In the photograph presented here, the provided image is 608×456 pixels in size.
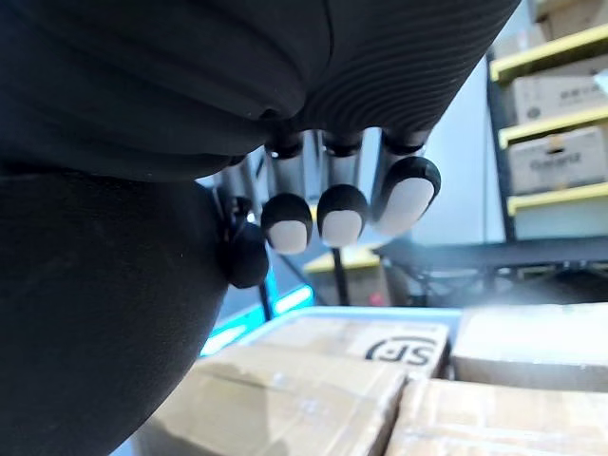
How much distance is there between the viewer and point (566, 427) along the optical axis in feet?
0.490

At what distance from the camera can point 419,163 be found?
0.097 metres

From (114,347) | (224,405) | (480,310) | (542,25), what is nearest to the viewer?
(114,347)

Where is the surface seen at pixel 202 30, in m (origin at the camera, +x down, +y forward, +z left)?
(-0.031, 0.043, 0.014)

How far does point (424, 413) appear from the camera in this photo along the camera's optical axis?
0.646 ft

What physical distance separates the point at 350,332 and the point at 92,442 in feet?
1.199

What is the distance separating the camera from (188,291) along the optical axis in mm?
79

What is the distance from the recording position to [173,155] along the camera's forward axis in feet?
0.207

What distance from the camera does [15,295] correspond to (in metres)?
0.050

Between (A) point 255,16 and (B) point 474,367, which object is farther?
(B) point 474,367

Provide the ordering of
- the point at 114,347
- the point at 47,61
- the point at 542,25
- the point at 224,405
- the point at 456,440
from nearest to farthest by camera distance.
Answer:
the point at 47,61, the point at 114,347, the point at 456,440, the point at 224,405, the point at 542,25

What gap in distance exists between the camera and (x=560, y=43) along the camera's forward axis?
3.321 feet

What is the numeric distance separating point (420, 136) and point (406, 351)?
0.294 m

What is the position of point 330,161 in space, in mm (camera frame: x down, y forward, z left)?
(-31, 111, -12)

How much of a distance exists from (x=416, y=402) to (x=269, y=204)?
19.4 centimetres

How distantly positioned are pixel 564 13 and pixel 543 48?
0.433 feet

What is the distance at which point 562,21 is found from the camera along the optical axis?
1.015 metres

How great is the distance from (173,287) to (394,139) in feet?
0.262

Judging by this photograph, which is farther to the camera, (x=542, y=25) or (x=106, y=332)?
(x=542, y=25)

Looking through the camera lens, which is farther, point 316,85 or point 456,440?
point 456,440

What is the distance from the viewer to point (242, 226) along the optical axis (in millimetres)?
101

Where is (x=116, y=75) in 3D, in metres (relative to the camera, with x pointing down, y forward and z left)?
(-0.026, 0.045, 0.028)

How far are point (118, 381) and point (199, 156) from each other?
55 mm
